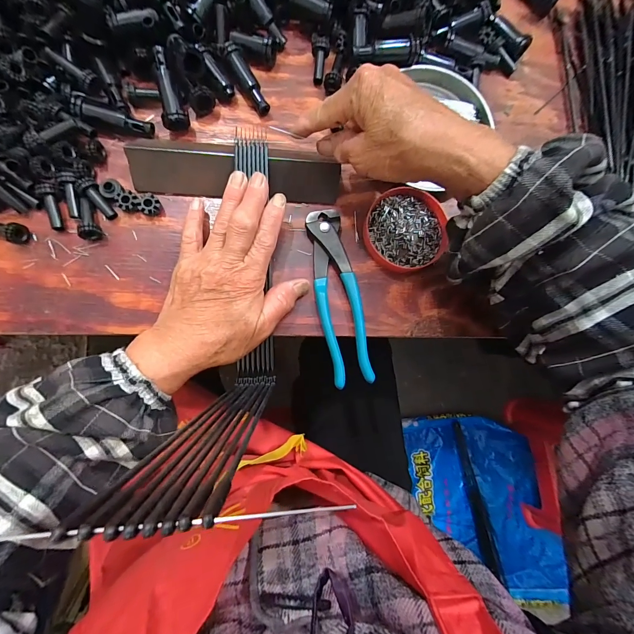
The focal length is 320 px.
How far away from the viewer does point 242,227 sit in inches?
10.07

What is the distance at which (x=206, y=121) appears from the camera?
0.318 metres

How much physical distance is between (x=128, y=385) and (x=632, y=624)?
298 millimetres

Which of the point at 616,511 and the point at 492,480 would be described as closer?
the point at 616,511

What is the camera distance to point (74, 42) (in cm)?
28.6

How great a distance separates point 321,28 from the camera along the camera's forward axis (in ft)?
1.092

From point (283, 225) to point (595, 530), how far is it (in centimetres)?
30.7

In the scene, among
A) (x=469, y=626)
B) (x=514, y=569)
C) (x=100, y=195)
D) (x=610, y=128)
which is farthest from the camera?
(x=514, y=569)

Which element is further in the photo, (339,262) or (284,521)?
(339,262)

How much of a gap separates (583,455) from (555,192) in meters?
0.169

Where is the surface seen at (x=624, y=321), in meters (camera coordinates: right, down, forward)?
(0.182, 0.002, 0.187)

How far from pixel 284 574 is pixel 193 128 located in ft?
1.233

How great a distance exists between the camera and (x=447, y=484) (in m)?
1.005

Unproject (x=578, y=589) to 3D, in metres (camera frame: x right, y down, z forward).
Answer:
(0.148, 0.154, 0.180)

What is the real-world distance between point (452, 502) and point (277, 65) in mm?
1188

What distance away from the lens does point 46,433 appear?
0.194 metres

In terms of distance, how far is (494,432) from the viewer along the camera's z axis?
1.024 metres

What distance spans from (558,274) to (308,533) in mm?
230

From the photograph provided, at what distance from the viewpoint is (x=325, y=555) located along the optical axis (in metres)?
0.187

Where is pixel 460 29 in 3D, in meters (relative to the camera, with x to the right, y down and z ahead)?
(0.159, -0.318, 0.352)

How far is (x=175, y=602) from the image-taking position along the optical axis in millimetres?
166

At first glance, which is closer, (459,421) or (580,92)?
(580,92)

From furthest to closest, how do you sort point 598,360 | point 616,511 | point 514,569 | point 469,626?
point 514,569 → point 598,360 → point 616,511 → point 469,626
